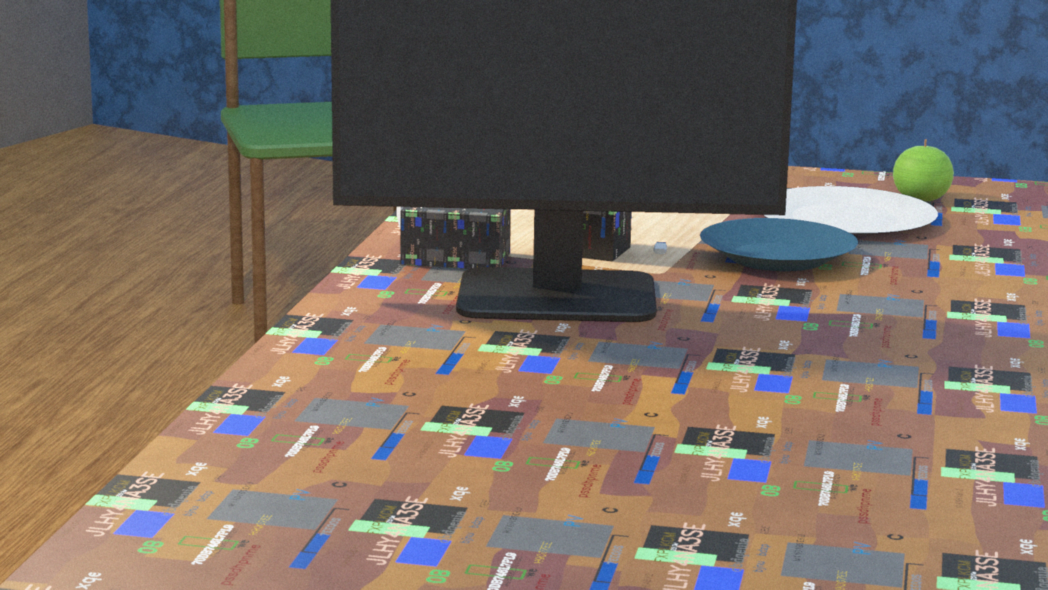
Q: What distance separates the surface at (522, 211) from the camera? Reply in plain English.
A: Roughly 2.69 metres.
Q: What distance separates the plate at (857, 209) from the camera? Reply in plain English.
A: Roughly 2.71 metres.
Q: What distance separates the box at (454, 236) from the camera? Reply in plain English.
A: Roughly 2.43 metres.
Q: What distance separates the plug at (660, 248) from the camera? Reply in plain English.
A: Roughly 2.50 metres.
